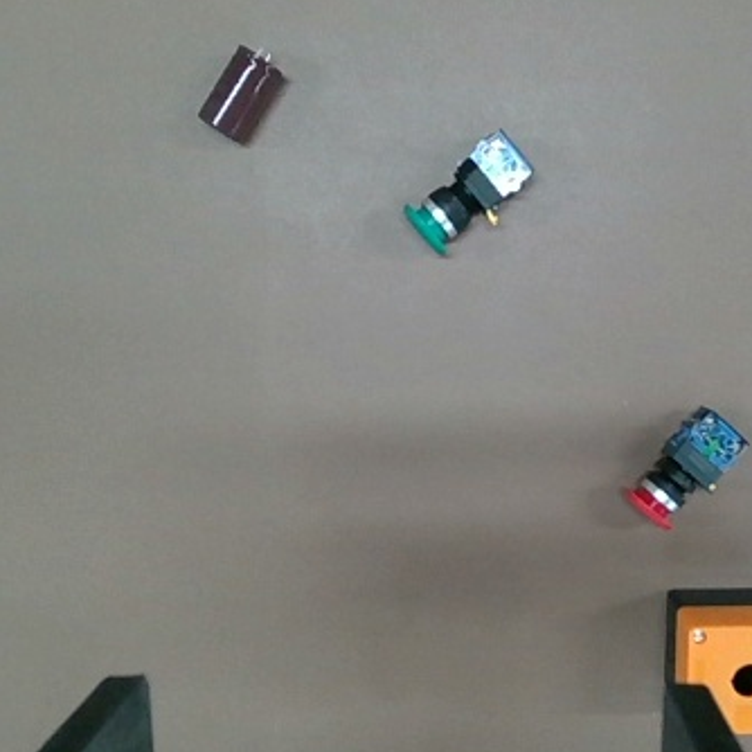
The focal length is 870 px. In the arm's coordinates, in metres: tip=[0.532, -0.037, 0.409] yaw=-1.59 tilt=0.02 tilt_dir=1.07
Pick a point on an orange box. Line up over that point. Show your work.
Orange box: pixel (741, 663)
Spot straight below the gripper: (459, 407)
Error right in the picture ≈ 0.170 m
Error up in the picture ≈ -0.152 m
Picture right, in the arm's axes = (cos(yaw), sin(yaw)) = (cos(-1.59), sin(-1.59)) = (-0.019, -1.000)
Picture up, in the arm's axes = (-sin(yaw), cos(yaw)) = (1.000, -0.019)
Move = error right · picture right + error up · picture up = 0.170 · (-0.019, -1.000) + (-0.152) · (1.000, -0.019) = (-0.155, -0.167) m
Goal = tip + move = (0.532, -0.037) + (-0.155, -0.167) = (0.377, -0.204) m
Distance to move = √((-0.155)² + (-0.167)²) = 0.228 m
Lined up before the move (within 0.02 m)? 0.228 ≥ 0.02, so no
